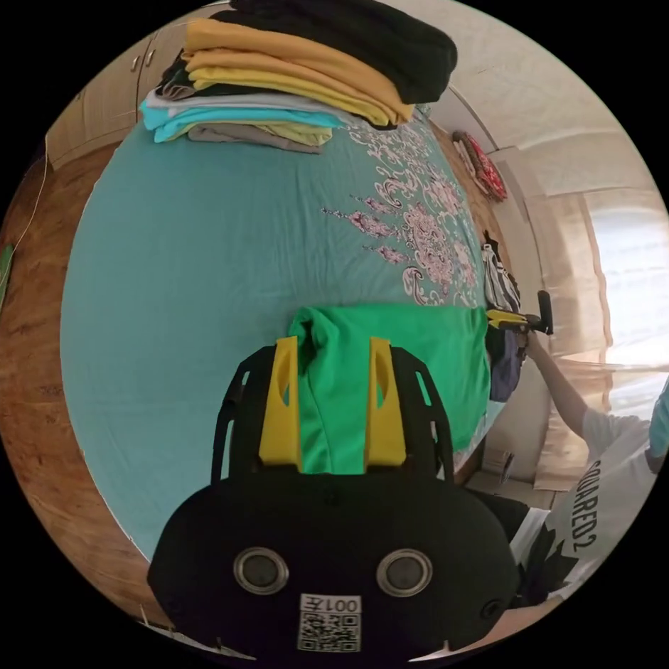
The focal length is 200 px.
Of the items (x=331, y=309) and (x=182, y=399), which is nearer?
(x=182, y=399)

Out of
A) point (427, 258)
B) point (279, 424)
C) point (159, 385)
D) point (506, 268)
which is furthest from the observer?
point (506, 268)

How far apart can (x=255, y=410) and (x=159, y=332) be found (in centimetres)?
16.3

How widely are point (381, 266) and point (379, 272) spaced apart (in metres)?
0.015

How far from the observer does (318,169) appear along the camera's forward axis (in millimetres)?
274

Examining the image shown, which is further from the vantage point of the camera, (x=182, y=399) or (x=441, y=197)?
(x=441, y=197)

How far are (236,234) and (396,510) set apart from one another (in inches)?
10.46

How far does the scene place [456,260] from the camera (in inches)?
19.43

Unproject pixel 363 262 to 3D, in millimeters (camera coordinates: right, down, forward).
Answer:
(45, -111, 298)

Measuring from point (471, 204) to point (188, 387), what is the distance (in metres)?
1.300

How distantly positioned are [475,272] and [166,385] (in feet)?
2.705

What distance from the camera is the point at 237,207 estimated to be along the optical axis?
20.4 centimetres

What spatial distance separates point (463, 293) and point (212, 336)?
59.2 cm

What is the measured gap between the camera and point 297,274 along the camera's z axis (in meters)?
0.238

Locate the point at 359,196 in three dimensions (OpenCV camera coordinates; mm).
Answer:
(44, -251, 315)

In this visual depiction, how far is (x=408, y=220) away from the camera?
1.263 ft

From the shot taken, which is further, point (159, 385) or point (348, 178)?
point (348, 178)

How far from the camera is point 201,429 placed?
0.162m

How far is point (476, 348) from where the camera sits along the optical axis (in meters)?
0.459

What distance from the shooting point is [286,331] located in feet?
0.733

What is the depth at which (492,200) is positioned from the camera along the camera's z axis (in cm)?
115.0

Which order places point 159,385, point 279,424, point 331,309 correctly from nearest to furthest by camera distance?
point 279,424 < point 159,385 < point 331,309

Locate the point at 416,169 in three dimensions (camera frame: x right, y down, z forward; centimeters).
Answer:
(25.4, -51.9, 47.3)
